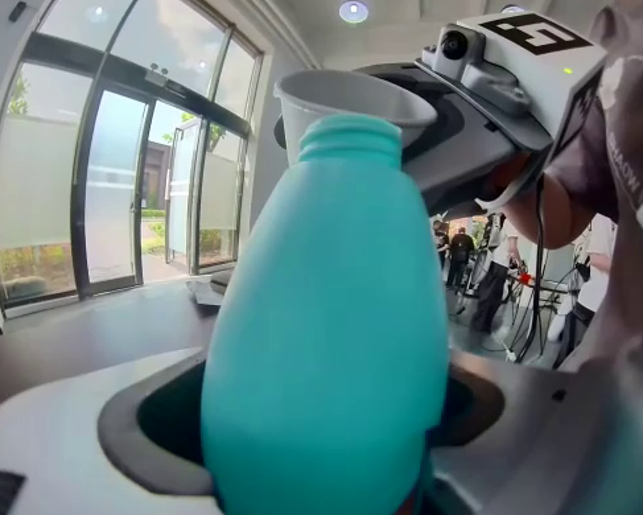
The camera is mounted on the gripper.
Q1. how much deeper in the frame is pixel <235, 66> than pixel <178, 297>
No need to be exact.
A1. 1.8 meters.

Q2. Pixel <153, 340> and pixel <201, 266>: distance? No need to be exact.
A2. 2.9 meters.

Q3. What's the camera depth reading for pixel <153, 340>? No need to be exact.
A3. 0.3 meters.

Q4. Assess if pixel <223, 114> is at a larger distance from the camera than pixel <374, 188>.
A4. Yes.

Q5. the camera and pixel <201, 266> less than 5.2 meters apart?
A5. Yes.

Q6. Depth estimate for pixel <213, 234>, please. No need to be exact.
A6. 2.9 meters.

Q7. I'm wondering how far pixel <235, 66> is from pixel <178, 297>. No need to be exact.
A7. 3.9 meters.

